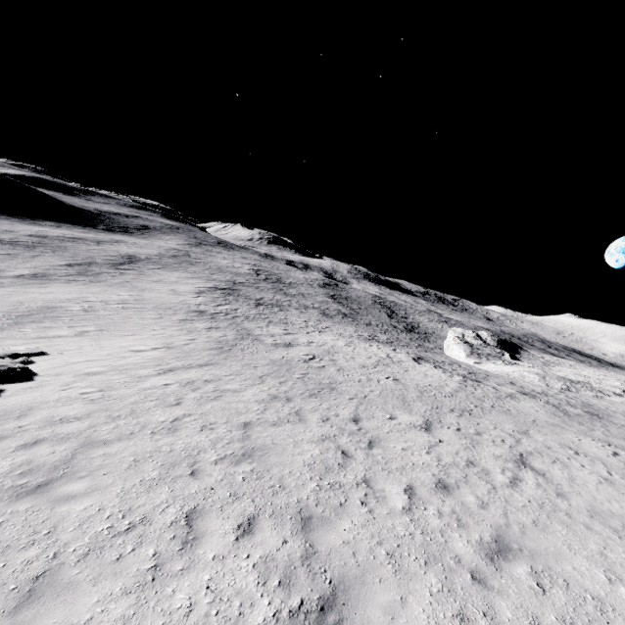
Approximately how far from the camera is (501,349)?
50778 mm

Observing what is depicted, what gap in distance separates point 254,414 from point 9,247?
59.2 m

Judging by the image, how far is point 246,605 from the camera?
443 centimetres

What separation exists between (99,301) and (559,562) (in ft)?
123

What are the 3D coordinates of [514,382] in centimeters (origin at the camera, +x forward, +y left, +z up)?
(2974, -1919, -670)

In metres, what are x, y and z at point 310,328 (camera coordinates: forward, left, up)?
(37.37, 0.30, -1.99)

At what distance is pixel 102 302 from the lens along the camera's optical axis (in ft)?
104

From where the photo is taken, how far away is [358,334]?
140ft

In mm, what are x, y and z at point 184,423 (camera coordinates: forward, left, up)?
(9454, 3860, -3372)

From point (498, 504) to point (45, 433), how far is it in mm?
11626

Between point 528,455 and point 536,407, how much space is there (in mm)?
10078

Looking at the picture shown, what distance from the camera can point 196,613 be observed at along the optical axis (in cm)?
425

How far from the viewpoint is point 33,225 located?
2730 inches

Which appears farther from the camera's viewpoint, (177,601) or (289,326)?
(289,326)

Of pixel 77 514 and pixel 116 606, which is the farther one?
pixel 77 514

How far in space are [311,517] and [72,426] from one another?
7006 mm

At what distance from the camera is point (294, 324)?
124ft

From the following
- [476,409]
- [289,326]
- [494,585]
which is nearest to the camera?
[494,585]

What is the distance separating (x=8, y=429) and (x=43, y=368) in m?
6.27

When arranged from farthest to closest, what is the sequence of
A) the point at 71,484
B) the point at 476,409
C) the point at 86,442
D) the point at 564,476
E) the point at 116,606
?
1. the point at 476,409
2. the point at 564,476
3. the point at 86,442
4. the point at 71,484
5. the point at 116,606

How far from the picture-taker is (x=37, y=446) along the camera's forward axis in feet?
24.7

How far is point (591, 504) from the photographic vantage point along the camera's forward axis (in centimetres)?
848

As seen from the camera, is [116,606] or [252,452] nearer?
[116,606]
